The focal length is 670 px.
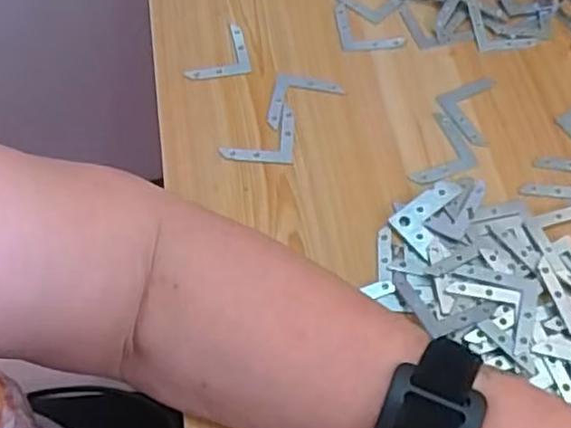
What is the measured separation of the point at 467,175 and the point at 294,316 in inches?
6.72

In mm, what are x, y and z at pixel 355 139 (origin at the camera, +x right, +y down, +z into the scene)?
(42, -44, 402)

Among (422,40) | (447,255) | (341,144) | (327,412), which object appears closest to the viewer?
(327,412)

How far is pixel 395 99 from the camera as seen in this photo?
422 millimetres

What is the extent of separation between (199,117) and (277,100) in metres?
0.049

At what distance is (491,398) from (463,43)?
276 millimetres

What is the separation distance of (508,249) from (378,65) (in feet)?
0.492

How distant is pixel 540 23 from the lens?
0.466 m

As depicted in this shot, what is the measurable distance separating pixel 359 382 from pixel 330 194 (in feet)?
0.478

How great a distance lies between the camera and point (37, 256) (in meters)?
0.241

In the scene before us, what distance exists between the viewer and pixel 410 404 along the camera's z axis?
0.252 metres

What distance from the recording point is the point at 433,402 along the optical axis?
0.251 meters

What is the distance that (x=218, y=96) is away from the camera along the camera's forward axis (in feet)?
1.376

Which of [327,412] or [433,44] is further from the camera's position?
[433,44]

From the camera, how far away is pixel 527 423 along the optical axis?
24.5cm

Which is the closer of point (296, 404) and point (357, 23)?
point (296, 404)

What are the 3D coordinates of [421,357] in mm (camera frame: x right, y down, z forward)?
(53, 56, 263)

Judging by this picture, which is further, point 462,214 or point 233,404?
point 462,214

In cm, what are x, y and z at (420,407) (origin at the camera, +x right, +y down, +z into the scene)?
(5.0, 7.2, 25.1)

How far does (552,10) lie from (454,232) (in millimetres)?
210

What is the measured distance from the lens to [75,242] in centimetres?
25.4

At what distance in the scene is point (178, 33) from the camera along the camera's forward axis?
43.1 centimetres

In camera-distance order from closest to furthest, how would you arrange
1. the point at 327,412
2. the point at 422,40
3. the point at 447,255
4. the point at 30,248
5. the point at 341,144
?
the point at 30,248, the point at 327,412, the point at 447,255, the point at 341,144, the point at 422,40
